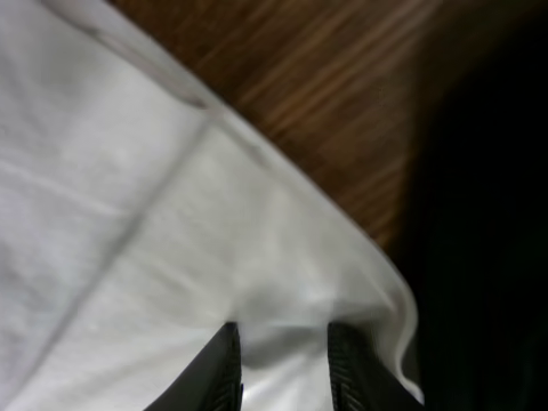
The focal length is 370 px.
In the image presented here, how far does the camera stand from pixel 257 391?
0.107 meters

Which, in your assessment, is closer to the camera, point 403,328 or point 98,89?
point 98,89

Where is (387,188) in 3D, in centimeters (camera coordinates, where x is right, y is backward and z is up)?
(2.5, -8.1, 0.4)

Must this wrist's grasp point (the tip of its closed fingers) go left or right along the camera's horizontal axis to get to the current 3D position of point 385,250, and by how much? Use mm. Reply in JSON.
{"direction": "right", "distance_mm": 22}

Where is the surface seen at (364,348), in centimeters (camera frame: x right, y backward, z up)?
(1.9, -7.6, -3.0)

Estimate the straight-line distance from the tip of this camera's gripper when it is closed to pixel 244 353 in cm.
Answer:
1.5

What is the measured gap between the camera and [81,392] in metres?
0.108

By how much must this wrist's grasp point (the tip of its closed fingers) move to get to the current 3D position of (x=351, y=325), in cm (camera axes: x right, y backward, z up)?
(1.5, -0.2, 0.3)

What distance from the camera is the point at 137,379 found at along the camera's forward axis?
106mm

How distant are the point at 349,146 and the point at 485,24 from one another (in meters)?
0.034

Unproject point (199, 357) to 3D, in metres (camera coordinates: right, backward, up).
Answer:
(-0.014, -0.073, -0.030)

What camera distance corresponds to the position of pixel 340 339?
8.4cm

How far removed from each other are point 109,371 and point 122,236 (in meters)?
0.044

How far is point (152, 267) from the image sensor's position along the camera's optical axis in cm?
9.0

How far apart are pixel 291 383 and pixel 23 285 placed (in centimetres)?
7.4

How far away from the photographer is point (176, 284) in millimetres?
92

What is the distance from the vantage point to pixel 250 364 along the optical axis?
103 mm

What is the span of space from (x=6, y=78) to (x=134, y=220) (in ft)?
0.117

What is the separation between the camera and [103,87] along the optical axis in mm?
72

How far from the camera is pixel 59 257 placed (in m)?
0.088

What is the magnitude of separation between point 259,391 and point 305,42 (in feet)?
0.304

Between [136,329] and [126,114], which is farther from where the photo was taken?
[136,329]

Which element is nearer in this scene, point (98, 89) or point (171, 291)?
point (98, 89)

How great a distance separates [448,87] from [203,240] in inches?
2.42
